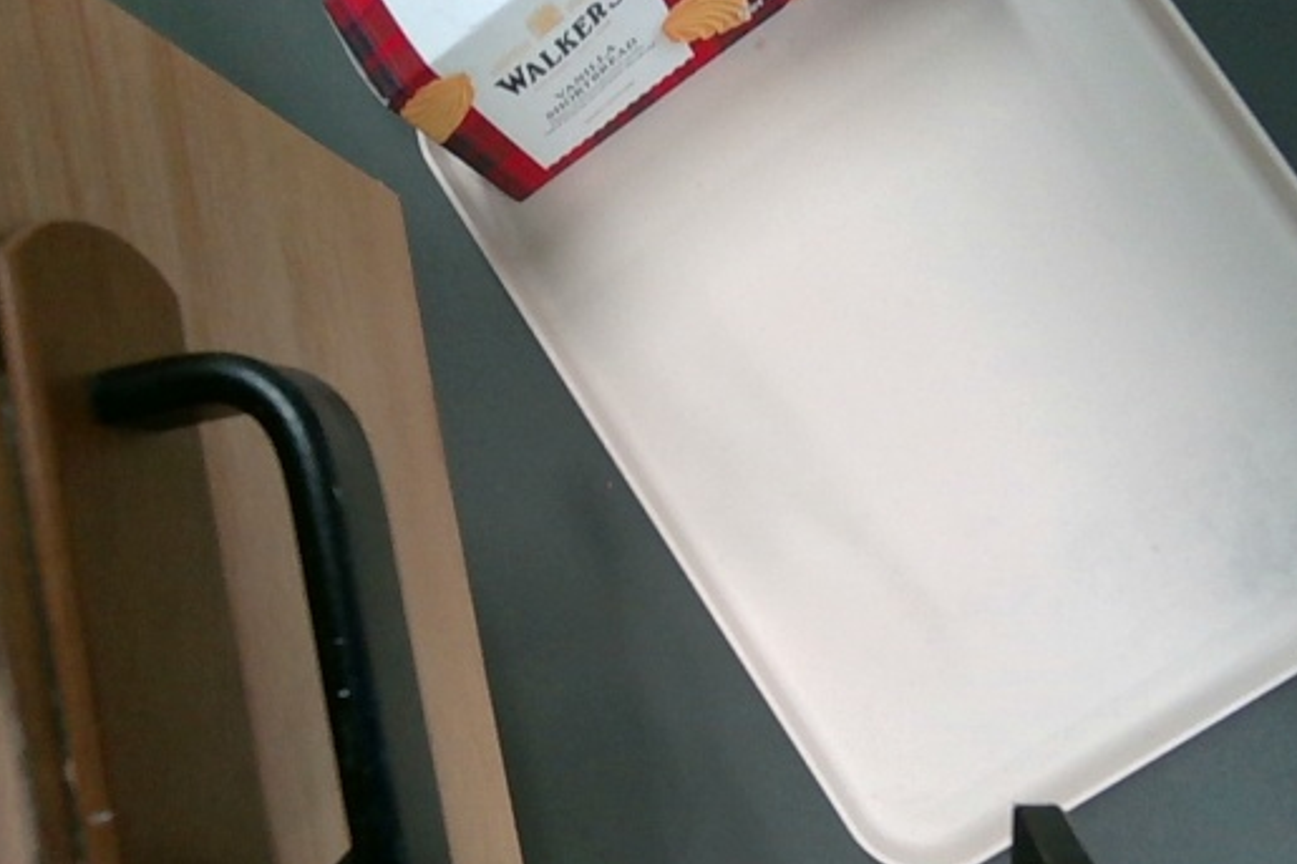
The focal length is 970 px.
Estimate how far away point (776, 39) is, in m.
0.381
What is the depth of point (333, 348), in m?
0.201
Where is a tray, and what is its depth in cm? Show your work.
Location: (1026, 426)
Edge pixels: (775, 19), (1218, 719)
Size in pixels = √((1218 - 775)² + (719 - 19)²) = 828 px
Actual size ≈ 31.9 cm
Depth = focal length · actual size / size in pixels = 970 · 31.9 / 828 = 37.4 cm
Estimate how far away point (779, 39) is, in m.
0.381
